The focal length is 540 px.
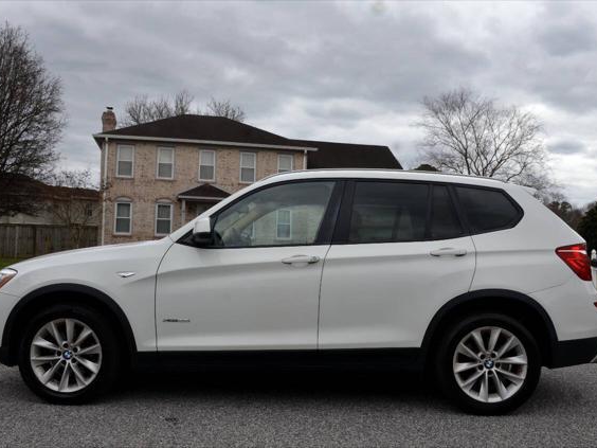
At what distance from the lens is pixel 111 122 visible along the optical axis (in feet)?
104

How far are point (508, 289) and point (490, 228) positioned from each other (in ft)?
1.64

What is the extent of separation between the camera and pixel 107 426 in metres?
3.67

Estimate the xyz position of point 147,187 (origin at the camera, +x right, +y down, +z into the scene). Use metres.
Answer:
(-7.85, -1.87, 28.04)

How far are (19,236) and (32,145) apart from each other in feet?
26.7

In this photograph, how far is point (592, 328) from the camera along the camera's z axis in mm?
4129

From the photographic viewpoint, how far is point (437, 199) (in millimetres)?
4354

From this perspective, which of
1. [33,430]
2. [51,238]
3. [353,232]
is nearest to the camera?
[33,430]

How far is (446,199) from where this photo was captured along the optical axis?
4.36m

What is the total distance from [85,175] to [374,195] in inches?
857

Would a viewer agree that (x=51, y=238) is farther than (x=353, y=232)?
Yes

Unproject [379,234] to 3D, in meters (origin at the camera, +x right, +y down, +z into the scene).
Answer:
(0.63, 0.08, 4.23)

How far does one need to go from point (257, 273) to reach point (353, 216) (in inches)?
34.5

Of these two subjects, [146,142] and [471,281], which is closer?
[471,281]

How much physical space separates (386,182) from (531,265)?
1269 mm

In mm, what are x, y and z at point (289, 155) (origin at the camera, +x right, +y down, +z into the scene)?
(-493, -3771, 29636)

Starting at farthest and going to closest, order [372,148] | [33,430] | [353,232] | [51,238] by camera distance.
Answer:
[372,148], [51,238], [353,232], [33,430]

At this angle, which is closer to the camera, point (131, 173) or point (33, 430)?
point (33, 430)

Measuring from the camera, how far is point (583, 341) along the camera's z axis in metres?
4.11

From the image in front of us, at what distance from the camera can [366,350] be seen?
404cm

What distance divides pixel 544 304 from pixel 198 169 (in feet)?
84.5

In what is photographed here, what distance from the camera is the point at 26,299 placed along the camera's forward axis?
4054 millimetres

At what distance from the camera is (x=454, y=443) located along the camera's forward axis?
3518 millimetres
